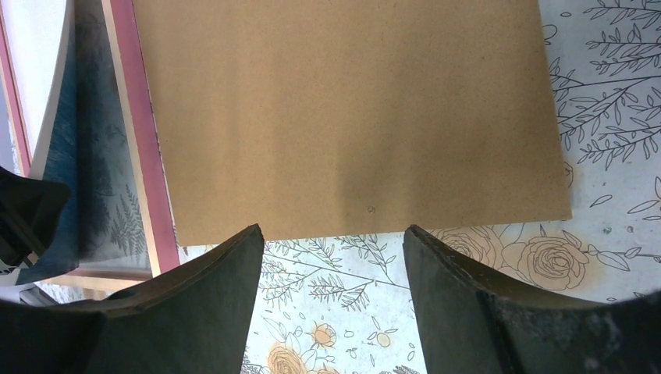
**Question:** How much distance separates the camera from point (631, 247)?
**Answer:** About 13.9 centimeters

**Question:** If I'm looking through this camera, how far away is point (187, 16)?
**Answer:** About 27.8 centimeters

**Question:** What's the distance to point (329, 261) from the camera position?
**Answer:** About 22.7 centimeters

**Question:** Point (61, 107) — depth?
**Answer:** About 39.6 centimeters

**Question:** Which is nearer in depth, point (288, 106) or point (382, 154)?
**Answer:** Point (382, 154)

**Question:** Estimate the camera's range to point (296, 229).
**Answer:** About 23.8 centimeters

**Question:** Distance from point (187, 16) to point (631, 247)?
**Answer:** About 32.6 centimeters

